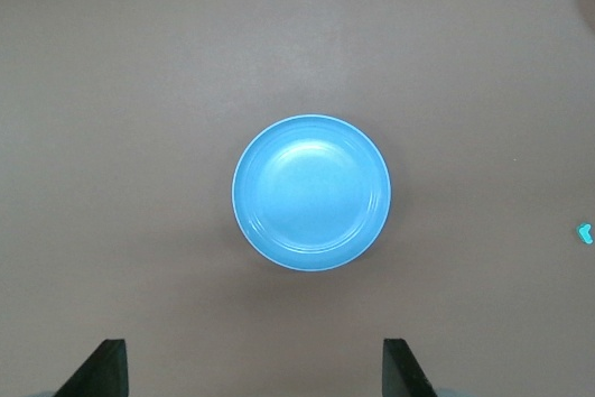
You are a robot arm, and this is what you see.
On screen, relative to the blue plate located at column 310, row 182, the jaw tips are lower.
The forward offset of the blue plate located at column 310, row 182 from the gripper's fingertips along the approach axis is 400 mm.
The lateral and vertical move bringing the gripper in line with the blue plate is 45 mm right and 30 mm up.
